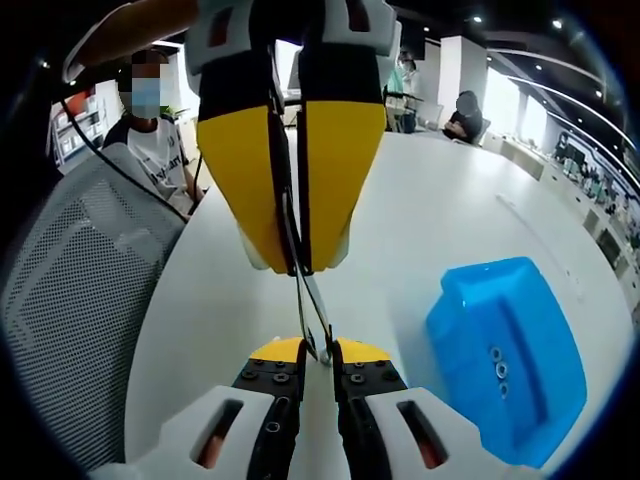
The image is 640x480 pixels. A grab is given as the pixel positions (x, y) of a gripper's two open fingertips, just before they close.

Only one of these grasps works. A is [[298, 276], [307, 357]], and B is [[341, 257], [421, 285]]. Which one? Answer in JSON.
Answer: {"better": "A", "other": "misses"}

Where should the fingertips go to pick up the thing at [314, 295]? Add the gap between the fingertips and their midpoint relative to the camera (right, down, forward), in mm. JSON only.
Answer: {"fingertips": [[286, 336], [321, 286]], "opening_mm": 34, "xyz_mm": [-8, 32, 101]}

